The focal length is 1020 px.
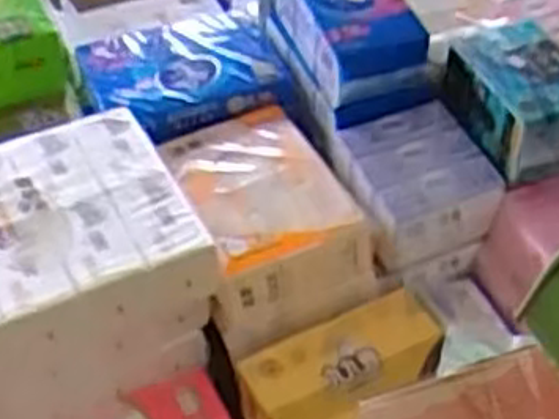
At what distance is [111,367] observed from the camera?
1.334 metres

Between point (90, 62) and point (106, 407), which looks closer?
point (106, 407)

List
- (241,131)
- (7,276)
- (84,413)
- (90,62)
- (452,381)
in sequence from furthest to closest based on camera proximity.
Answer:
(90,62) → (241,131) → (84,413) → (7,276) → (452,381)

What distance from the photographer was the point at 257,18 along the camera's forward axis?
5.711ft

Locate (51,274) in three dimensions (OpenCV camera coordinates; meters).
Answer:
(-0.264, 0.076, 1.215)

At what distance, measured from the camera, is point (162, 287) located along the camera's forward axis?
4.185ft

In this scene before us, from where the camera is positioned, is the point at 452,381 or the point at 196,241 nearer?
the point at 452,381

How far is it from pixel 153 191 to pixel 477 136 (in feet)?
1.563

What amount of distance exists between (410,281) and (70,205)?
47.8cm

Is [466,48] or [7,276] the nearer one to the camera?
[7,276]

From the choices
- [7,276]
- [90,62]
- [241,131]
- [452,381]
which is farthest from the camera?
[90,62]

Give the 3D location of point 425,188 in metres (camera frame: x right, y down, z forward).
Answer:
(0.202, -0.030, 1.406)

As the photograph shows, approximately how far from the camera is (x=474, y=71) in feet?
4.668

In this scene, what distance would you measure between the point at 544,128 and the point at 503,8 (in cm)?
40.5

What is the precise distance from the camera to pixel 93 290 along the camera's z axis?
1220 millimetres

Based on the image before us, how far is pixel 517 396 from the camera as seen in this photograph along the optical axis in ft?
3.421

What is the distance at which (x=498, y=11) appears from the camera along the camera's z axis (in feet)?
5.581

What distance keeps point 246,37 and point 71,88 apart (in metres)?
0.337

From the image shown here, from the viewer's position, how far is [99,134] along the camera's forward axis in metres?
1.410

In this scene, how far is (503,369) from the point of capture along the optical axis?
107.2 centimetres

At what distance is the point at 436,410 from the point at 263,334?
424mm

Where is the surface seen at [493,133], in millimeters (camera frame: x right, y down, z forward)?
(306, -110, 1448)

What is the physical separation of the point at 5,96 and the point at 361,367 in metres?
0.806
